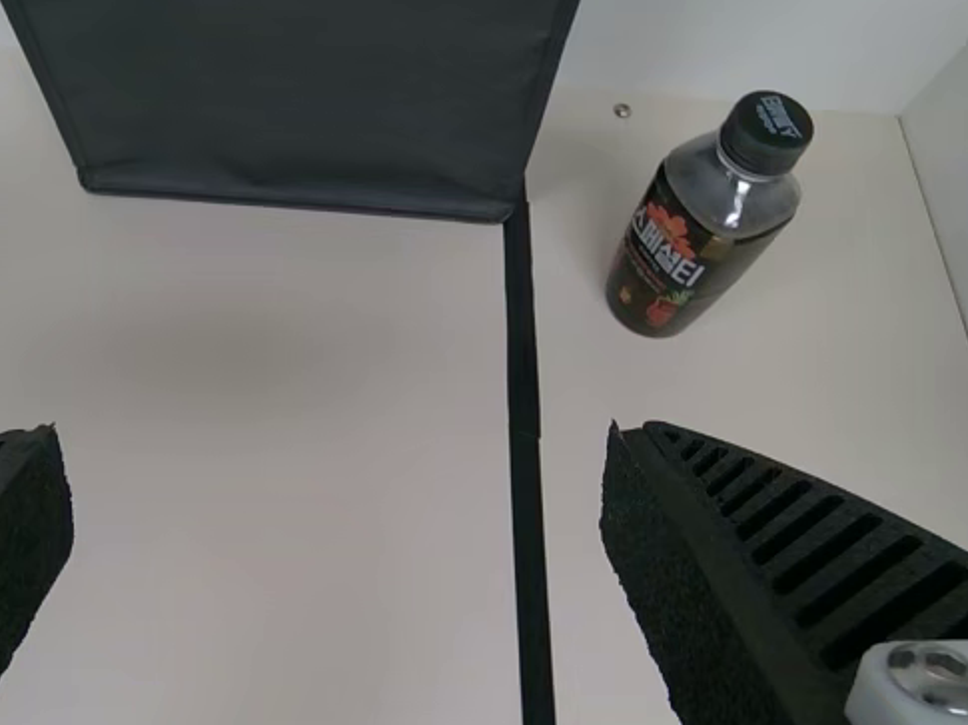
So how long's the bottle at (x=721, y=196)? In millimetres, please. 162 millimetres.
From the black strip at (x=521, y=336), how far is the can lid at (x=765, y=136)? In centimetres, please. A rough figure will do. 18 centimetres.
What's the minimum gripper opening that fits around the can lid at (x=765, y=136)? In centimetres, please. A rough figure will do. 4 centimetres.
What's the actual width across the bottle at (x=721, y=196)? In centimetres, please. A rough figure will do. 7 centimetres.
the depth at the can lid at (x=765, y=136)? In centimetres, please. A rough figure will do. 37 centimetres.
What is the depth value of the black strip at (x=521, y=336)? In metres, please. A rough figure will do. 0.50 metres.
